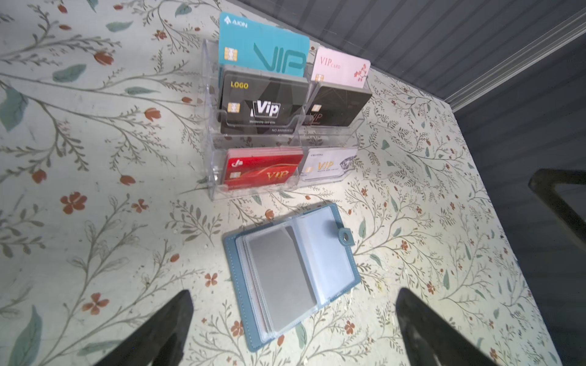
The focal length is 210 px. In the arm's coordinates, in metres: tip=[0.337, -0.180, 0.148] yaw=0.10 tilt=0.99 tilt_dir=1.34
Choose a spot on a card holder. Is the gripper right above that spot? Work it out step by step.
Card holder: at (294, 270)
Where the gripper would land: (230, 296)
Offset right in the image ≈ 0.064 m
Offset up in the image ≈ 0.023 m
Image right, in the arm's axes = (cos(yaw), sin(yaw)) = (cos(0.10), sin(0.10)) = (0.995, 0.100)
Image up, in the arm's axes = (-sin(yaw), cos(yaw)) = (-0.100, 0.995)
Move = offset right · image right + offset up · image up = 0.064 · (0.995, 0.100) + 0.023 · (-0.100, 0.995) = (0.061, 0.029) m
New position = tip + move = (0.337, -0.180) + (0.061, 0.029) = (0.398, -0.151) m
Length of the move = √(0.061² + 0.029²) = 0.068 m
Lined up (within 0.02 m)? 0.068 ≥ 0.02, so no
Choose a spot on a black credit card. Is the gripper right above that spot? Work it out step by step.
Black credit card: at (261, 103)
Where the gripper would land: (230, 296)
Offset right in the image ≈ -0.006 m (measured parallel to the ground, though from here the point appears right of the landing spot)
Offset up in the image ≈ 0.158 m
Image right, in the arm's axes = (cos(yaw), sin(yaw)) = (cos(0.10), sin(0.10)) = (0.995, 0.100)
Image up, in the arm's axes = (-sin(yaw), cos(yaw)) = (-0.100, 0.995)
Move = offset right · image right + offset up · image up = -0.006 · (0.995, 0.100) + 0.158 · (-0.100, 0.995) = (-0.022, 0.157) m
New position = tip + move = (0.337, -0.180) + (-0.022, 0.157) = (0.315, -0.023) m
Length of the move = √((-0.022)² + 0.157²) = 0.159 m
Lined up (within 0.02 m)? 0.159 ≥ 0.02, so no
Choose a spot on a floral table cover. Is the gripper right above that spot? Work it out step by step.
Floral table cover: at (113, 224)
Where the gripper would land: (230, 296)
Offset right in the image ≈ -0.107 m
Offset up in the image ≈ 0.055 m
Image right, in the arm's axes = (cos(yaw), sin(yaw)) = (cos(0.10), sin(0.10)) = (0.995, 0.100)
Image up, in the arm's axes = (-sin(yaw), cos(yaw)) = (-0.100, 0.995)
Move = offset right · image right + offset up · image up = -0.107 · (0.995, 0.100) + 0.055 · (-0.100, 0.995) = (-0.112, 0.044) m
New position = tip + move = (0.337, -0.180) + (-0.112, 0.044) = (0.225, -0.136) m
Length of the move = √((-0.112)² + 0.044²) = 0.120 m
Lined up (within 0.02 m)? 0.120 ≥ 0.02, so no
